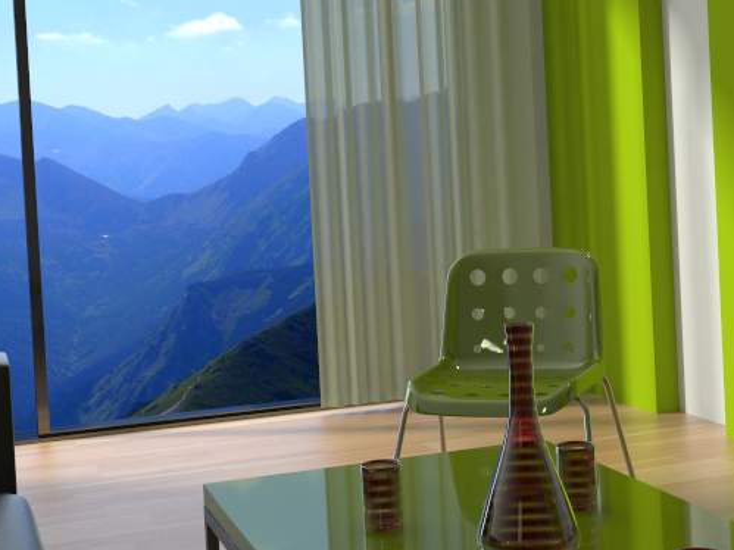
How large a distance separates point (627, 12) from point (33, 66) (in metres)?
7.27

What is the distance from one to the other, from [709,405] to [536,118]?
1.61 metres

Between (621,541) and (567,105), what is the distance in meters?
3.59

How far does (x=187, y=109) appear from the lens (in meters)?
11.4

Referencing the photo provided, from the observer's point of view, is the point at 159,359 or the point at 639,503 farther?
the point at 159,359

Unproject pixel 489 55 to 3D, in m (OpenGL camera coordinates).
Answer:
(0.53, 0.95, -5.60)

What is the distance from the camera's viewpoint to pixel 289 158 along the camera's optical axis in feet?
37.8

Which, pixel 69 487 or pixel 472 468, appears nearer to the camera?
pixel 472 468

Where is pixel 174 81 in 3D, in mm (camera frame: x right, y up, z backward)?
(-1670, 1685, -11412)

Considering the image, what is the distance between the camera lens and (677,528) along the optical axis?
2.30 meters

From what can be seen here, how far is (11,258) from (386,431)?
6.91 metres

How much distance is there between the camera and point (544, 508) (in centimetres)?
207

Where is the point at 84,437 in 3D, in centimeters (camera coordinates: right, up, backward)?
(-111, -64, -532)

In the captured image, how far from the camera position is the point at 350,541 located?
2.36 metres

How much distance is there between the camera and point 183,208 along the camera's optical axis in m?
11.5

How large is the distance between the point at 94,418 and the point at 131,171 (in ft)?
7.04

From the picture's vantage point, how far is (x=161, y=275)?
11519 mm

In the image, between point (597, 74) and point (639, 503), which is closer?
point (639, 503)

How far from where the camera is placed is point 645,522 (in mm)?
2351

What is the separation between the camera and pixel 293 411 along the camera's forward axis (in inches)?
219

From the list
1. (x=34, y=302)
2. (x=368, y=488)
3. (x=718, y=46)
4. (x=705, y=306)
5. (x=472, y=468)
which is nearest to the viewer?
(x=368, y=488)

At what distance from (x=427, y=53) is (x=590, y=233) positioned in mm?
1033

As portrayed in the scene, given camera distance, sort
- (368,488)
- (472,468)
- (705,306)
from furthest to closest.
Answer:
(705,306), (472,468), (368,488)
